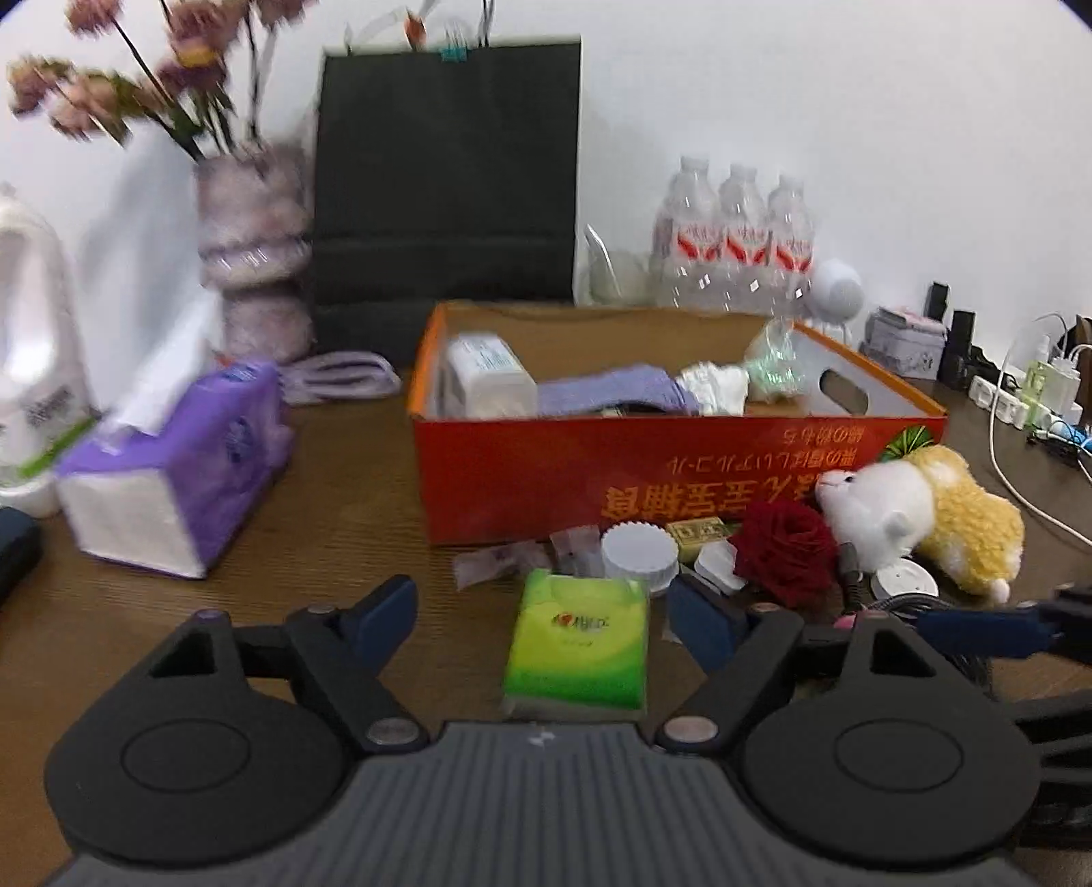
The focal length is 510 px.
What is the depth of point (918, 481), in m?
0.223
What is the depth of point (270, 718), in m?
0.056
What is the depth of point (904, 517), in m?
0.208
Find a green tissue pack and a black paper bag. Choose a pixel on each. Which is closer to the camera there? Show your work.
Green tissue pack: pixel (581, 632), depth ≈ 18.1 cm
Black paper bag: pixel (445, 168), depth ≈ 40.6 cm
Depths: 18.1 < 40.6
Closer: green tissue pack
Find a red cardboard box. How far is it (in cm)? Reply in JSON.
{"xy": [506, 478], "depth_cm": 23.6}
